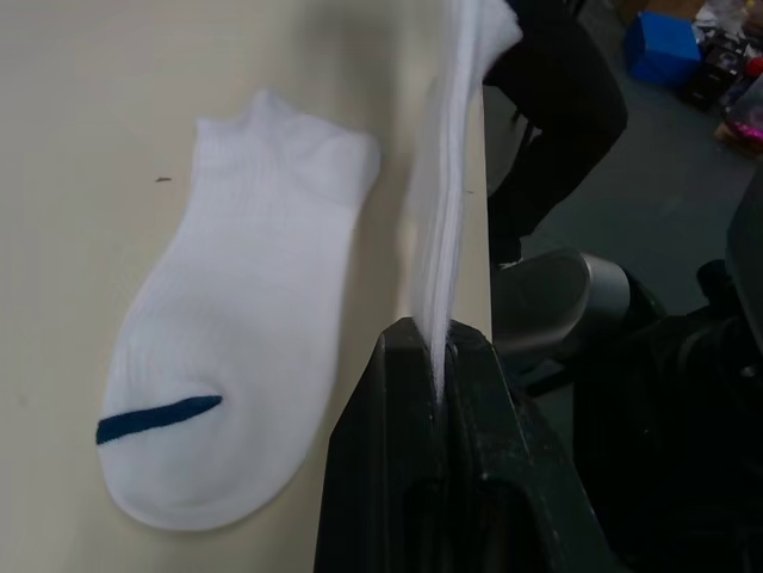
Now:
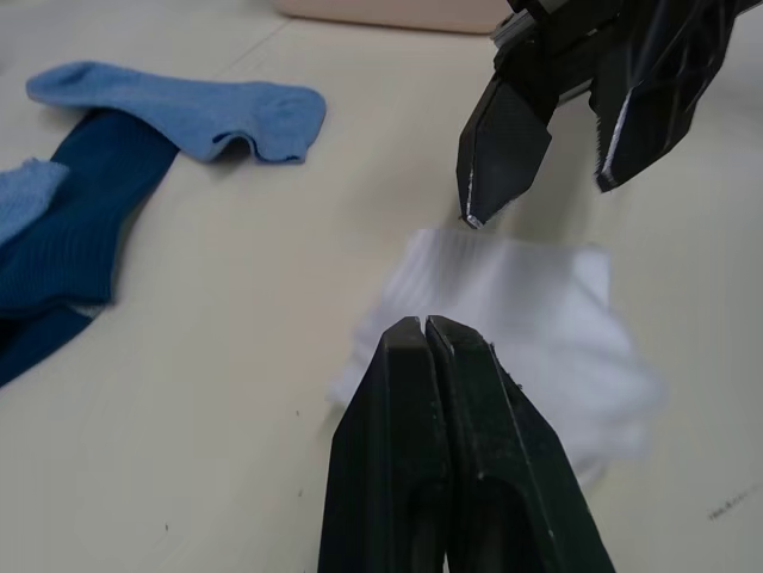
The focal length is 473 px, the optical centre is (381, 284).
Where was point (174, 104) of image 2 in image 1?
out of view
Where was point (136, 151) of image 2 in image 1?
out of view
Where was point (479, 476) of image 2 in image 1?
on the gripper
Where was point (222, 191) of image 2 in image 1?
out of view
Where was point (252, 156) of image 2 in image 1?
out of view
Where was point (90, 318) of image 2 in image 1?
out of view
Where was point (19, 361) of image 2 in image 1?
out of view
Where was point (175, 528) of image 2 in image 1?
out of view
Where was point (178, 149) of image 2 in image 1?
out of view
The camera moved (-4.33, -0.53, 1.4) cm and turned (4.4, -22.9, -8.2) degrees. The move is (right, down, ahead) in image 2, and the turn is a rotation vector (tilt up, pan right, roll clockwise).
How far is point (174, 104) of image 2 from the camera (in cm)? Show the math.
Match in image 1: out of view, so can't triangulate
Depth ≈ 30.3 cm
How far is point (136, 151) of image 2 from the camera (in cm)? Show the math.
Match in image 1: out of view, so can't triangulate
Depth ≈ 28.0 cm
